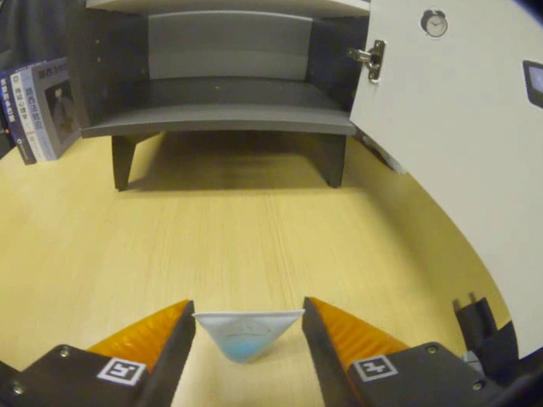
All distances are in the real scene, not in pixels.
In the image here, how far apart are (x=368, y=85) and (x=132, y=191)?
34.7 centimetres

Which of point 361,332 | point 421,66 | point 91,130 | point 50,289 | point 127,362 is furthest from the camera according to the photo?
point 91,130

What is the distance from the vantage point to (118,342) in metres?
0.079

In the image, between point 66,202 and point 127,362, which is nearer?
point 127,362

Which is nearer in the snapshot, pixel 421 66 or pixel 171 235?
pixel 421 66

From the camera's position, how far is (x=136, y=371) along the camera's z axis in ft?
0.183

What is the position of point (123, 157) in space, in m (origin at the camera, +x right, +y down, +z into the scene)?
(-0.208, -0.076, 0.310)

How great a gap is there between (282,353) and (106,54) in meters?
0.449

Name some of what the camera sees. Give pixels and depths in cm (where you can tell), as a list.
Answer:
- dark grey cabinet (222, 94): 34.1 cm
- wooden table (214, 237): 28.2 cm
- white cabinet door (476, 152)
- metal hinge (372, 59): 21.9 cm
- small round clock (434, 22)

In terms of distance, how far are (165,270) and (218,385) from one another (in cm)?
14.6

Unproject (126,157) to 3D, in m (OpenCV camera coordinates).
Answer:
(-0.205, -0.077, 0.313)

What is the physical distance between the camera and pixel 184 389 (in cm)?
14.6

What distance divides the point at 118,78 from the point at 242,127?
229 mm

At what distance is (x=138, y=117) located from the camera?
0.862 feet

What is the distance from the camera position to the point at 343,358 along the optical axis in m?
0.078

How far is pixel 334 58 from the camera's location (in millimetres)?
334

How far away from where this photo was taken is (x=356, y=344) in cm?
8.7

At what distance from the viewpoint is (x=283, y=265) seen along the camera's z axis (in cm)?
26.5
